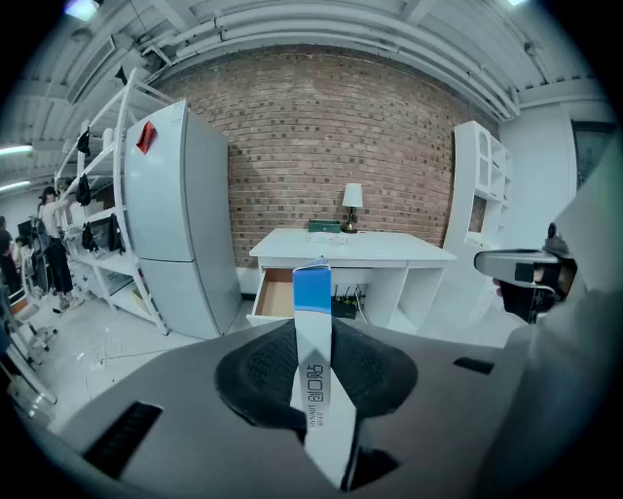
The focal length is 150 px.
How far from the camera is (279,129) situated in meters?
1.03

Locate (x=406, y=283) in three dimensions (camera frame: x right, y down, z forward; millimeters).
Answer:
(943, 346, 1299)

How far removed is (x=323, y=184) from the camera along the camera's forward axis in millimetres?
1197

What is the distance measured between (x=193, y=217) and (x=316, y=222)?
34.12 inches

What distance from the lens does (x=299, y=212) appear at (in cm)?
126.8

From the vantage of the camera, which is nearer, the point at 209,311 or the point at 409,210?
the point at 209,311

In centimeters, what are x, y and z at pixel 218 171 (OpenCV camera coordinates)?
(-70.0, -58.3, 92.5)

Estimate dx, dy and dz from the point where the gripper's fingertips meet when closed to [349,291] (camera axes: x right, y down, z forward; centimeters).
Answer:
(39.4, 40.4, 137.3)

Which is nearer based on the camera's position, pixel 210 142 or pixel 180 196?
pixel 180 196

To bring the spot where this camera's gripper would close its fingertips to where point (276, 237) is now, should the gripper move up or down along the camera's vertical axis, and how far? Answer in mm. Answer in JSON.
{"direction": "up", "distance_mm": 130}

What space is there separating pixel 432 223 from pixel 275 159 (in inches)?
67.53

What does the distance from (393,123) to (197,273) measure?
6.526 feet

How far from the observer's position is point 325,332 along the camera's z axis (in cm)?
8.1

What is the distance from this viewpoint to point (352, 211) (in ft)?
3.95

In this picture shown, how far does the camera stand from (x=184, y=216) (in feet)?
2.10

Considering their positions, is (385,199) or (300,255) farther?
(385,199)

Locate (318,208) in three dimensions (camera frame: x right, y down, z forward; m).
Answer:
(0.063, -0.354, 1.260)

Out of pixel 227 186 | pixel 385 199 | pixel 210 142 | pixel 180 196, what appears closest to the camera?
pixel 180 196

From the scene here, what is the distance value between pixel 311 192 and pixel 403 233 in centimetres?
100.1

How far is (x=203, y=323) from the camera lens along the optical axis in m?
0.88

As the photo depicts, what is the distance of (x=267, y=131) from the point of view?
40.37 inches

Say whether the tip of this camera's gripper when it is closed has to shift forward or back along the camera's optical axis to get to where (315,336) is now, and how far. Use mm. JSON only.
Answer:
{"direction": "back", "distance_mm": 29}

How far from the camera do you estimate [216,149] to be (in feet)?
2.76

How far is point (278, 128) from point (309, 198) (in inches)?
26.31

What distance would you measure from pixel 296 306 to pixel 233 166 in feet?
4.73

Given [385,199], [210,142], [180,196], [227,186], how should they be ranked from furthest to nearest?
[385,199]
[227,186]
[210,142]
[180,196]

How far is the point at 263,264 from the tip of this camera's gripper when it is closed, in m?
0.74
